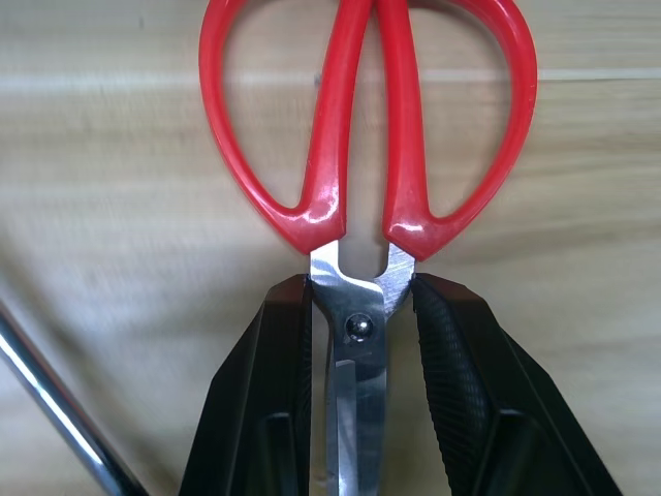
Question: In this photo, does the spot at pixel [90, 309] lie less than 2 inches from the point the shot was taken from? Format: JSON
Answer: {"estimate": false}

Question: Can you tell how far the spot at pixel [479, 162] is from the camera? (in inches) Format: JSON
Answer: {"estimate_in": 4.3}

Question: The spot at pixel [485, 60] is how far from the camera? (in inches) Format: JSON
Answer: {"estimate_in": 4.4}

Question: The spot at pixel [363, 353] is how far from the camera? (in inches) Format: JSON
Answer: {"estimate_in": 3.7}

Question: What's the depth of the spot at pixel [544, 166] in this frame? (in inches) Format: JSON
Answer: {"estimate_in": 4.4}

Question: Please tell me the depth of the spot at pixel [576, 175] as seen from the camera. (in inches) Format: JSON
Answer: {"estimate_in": 4.4}

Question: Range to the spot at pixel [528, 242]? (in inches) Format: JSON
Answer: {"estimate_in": 4.3}

